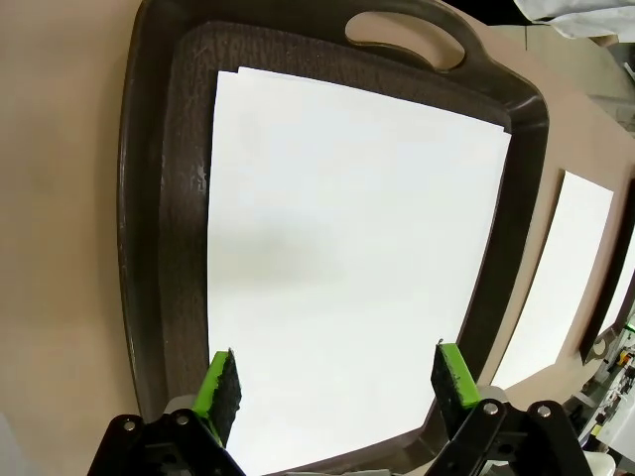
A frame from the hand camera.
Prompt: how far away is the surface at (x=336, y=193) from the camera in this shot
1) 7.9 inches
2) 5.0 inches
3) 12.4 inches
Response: 1) 7.9 inches

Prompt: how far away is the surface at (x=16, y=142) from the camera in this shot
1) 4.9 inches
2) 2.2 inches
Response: 1) 4.9 inches

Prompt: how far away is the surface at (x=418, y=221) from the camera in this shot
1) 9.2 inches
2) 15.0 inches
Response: 1) 9.2 inches

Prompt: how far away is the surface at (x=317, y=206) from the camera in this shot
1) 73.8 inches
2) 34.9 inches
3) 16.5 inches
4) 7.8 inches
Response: 4) 7.8 inches

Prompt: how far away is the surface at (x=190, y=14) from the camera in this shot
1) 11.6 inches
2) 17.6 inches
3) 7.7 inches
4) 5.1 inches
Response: 4) 5.1 inches

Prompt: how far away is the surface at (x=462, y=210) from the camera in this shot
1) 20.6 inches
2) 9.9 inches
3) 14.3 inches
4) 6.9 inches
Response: 2) 9.9 inches

